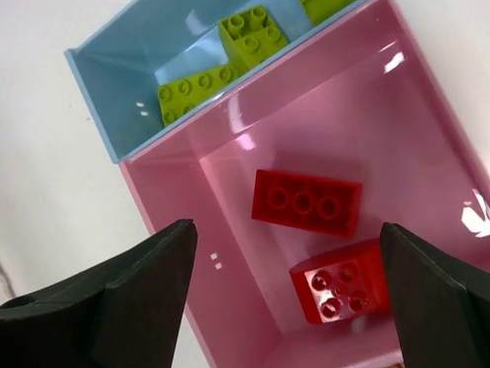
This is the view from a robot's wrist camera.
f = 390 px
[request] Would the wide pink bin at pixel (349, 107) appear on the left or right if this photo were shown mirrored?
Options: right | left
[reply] left
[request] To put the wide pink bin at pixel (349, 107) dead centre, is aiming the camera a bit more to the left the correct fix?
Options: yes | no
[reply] no
